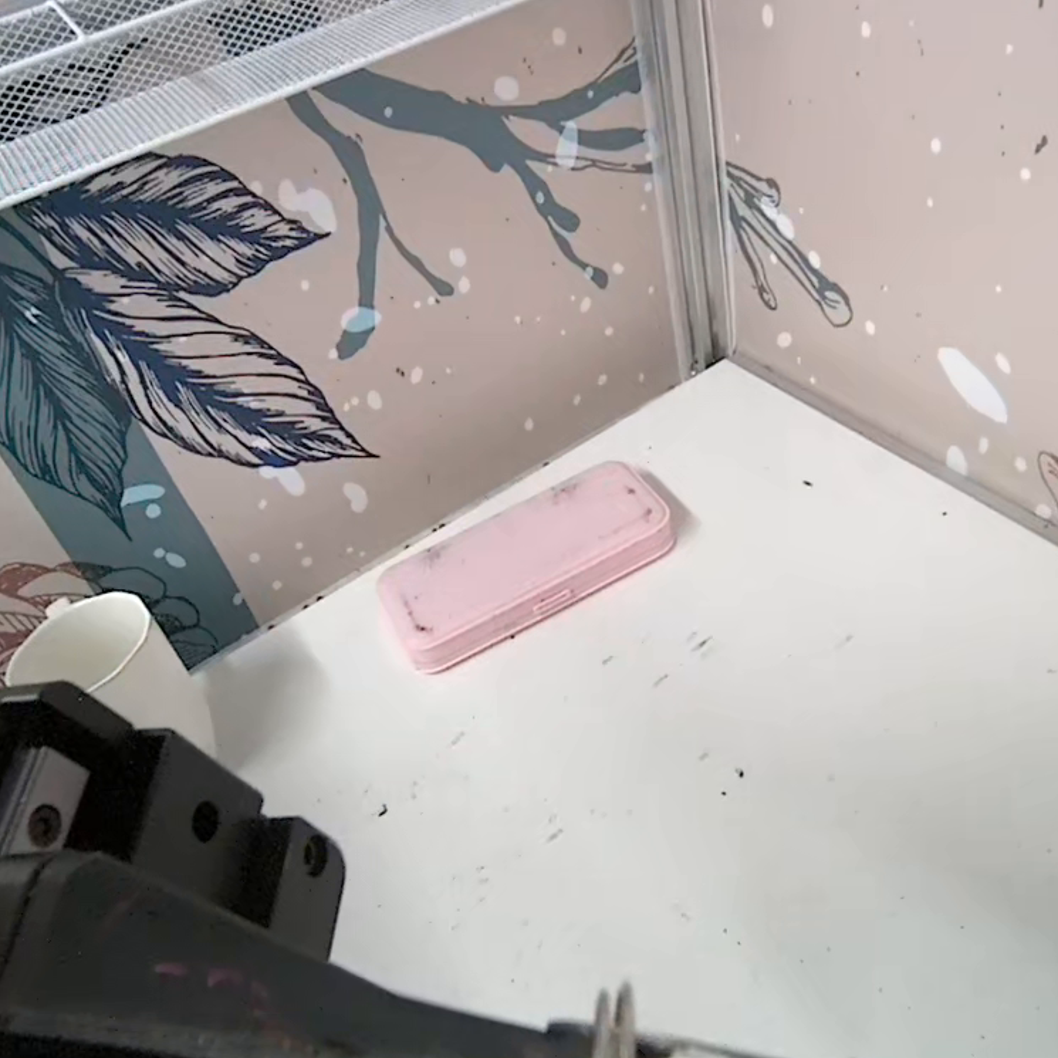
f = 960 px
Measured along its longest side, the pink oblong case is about 20.3 cm.
